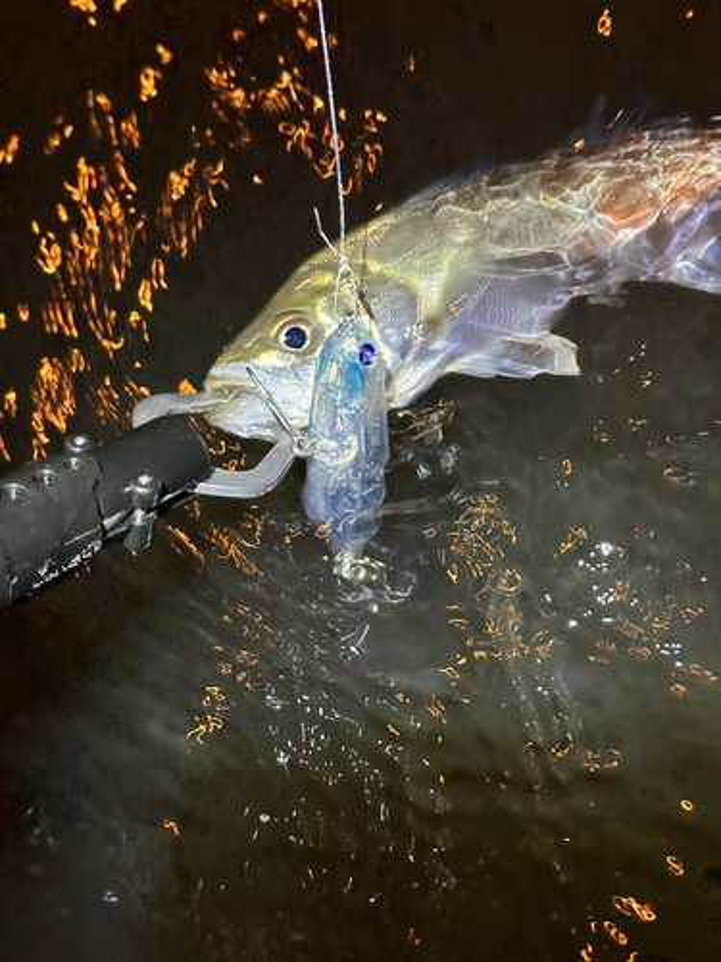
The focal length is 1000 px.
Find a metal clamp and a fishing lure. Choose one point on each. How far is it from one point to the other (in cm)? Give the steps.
Metal clamp: pixel (222, 476), depth: about 44.4 cm
Fishing lure: pixel (347, 439), depth: about 52.1 cm
Offset across the image: about 5.8 cm
Depth offset = 52.1 - 44.4 = 7.7 cm
Distance = sqrt(offset across the image^2 + depth offset^2) = sqrt(5.8^2 + 7.7^2) = 9.6 cm
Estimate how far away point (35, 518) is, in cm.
37.7
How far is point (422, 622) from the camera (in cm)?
64.1
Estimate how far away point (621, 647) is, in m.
0.639
